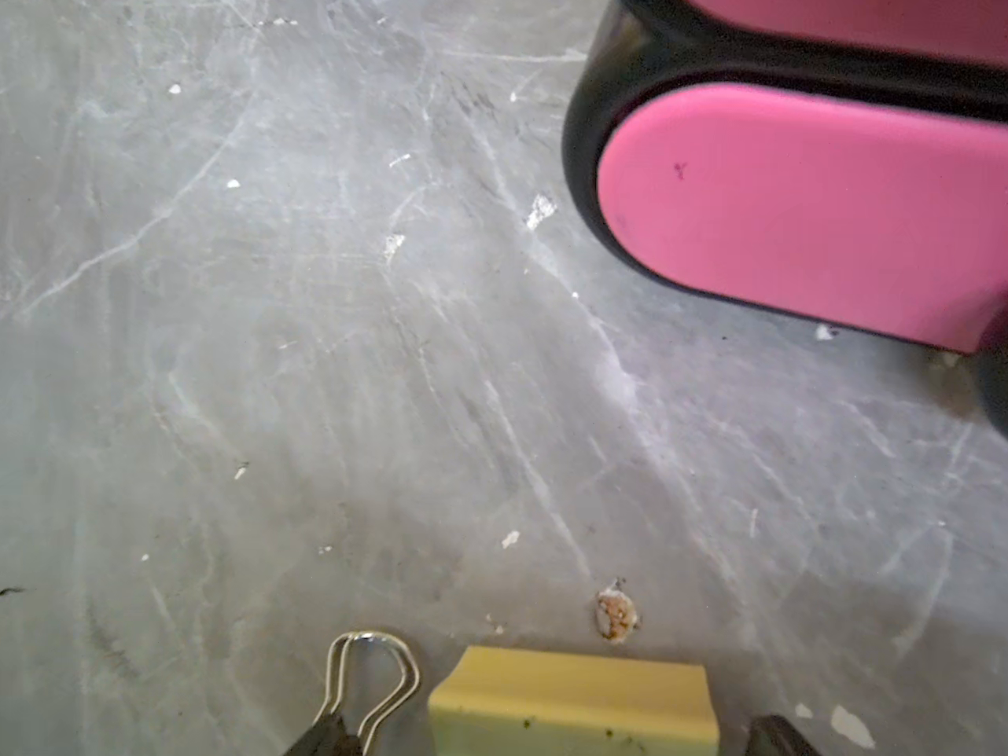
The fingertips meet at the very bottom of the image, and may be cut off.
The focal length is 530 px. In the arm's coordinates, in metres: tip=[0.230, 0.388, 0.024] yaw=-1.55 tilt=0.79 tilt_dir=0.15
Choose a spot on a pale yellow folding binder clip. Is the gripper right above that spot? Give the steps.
Pale yellow folding binder clip: pixel (576, 734)
Where the gripper would land: (545, 743)
Error right in the image ≈ 0.006 m
Error up in the image ≈ 0.002 m
Image right, in the arm's axes = (cos(yaw), sin(yaw)) = (cos(-1.55), sin(-1.55)) = (0.021, -1.000)
Image up, in the arm's axes = (-sin(yaw), cos(yaw)) = (1.000, 0.021)
Move = error right × image right + error up × image up = 0.006 × (0.021, -1.000) + 0.002 × (1.000, 0.021) = (0.002, -0.006) m
New position = tip + move = (0.230, 0.388) + (0.002, -0.006) = (0.232, 0.382) m
Distance to move = √(0.002² + (-0.006)²) = 0.006 m
Lined up (within 0.02 m)? 0.006 < 0.02, so yes
